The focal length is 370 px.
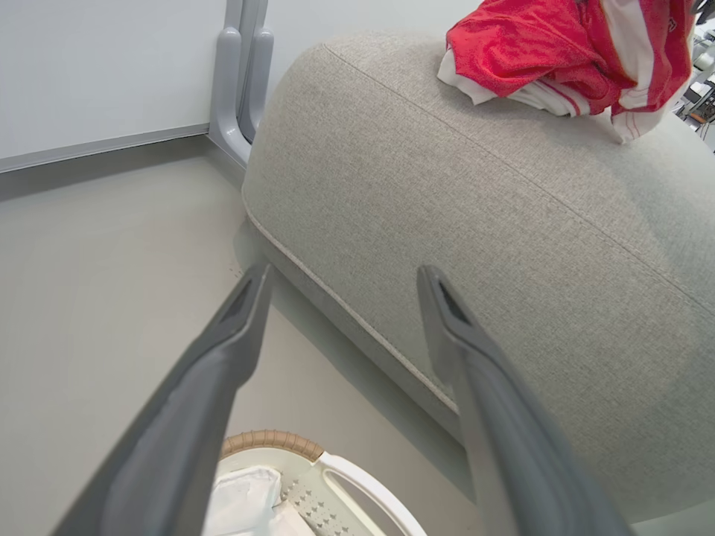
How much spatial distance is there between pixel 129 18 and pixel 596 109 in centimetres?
50.3

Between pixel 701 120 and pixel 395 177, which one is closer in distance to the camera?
pixel 395 177

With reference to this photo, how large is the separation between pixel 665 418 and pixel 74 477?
1.498 feet

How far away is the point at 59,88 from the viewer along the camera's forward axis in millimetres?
381

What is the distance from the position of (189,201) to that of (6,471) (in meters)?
0.387

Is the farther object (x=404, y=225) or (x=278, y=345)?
(x=278, y=345)

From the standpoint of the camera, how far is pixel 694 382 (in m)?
0.249

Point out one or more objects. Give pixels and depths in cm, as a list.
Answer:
- seat [528,222]: 27.2 cm
- upright grey post [237,74]: 54.6 cm

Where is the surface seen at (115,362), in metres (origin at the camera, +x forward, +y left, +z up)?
(0.357, 0.248, -0.097)

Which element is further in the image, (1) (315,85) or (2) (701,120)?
(2) (701,120)

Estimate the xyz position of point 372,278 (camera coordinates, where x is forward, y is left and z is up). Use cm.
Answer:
(34.6, -1.3, -1.0)

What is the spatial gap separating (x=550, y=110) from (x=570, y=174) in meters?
0.077

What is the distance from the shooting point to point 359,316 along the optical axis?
38.1 centimetres

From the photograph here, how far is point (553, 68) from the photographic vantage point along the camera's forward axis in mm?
284

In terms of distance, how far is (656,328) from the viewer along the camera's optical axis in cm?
25.1

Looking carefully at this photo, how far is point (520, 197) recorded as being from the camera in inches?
10.81

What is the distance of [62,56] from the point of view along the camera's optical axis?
36.2cm

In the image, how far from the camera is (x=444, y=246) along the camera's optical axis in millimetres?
296
